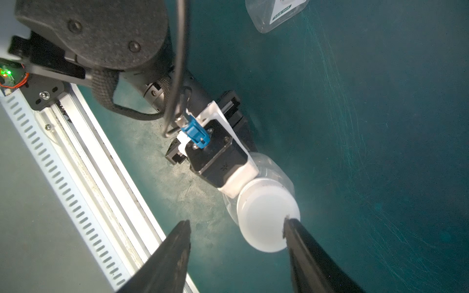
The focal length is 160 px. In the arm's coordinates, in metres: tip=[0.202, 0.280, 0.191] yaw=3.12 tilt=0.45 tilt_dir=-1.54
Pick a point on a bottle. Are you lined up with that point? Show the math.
Bottle: pixel (269, 12)
Spot straight below the gripper: (236, 204)
Offset right in the picture ≈ 0.041 m
Offset up in the picture ≈ 0.207 m
Picture right, in the arm's axes = (cos(yaw), sin(yaw)) = (cos(3.12), sin(3.12)) = (-1.000, 0.022)
Picture up, in the arm's axes = (-sin(yaw), cos(yaw)) = (-0.022, -1.000)
Move = offset right · picture right + offset up · picture up = 0.041 · (-1.000, 0.022) + 0.207 · (-0.022, -1.000) = (-0.046, -0.206) m
Target = tip + move = (0.202, 0.280) + (-0.046, -0.206) = (0.156, 0.074) m
Length of the move = √((-0.046)² + (-0.206)²) = 0.211 m
Lined up (within 0.02 m)? 0.211 ≥ 0.02, so no
